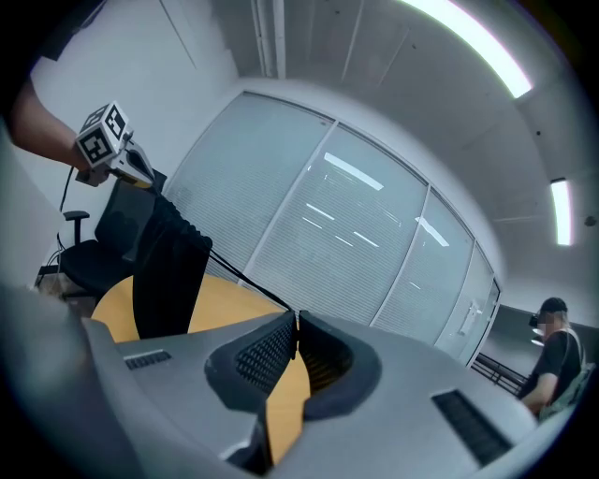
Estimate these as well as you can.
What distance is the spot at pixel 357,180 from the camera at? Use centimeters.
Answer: The spot at pixel 357,180 sits about 104.7 cm away.
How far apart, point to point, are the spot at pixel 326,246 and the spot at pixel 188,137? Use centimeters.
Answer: The distance is about 156.1 cm.
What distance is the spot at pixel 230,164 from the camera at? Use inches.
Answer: It's about 39.9 in away.
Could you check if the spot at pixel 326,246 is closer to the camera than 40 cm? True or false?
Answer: False.
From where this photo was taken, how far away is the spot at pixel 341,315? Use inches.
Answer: Estimated at 39.6 in.
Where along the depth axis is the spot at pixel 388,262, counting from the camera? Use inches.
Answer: About 40.6 in from the camera.
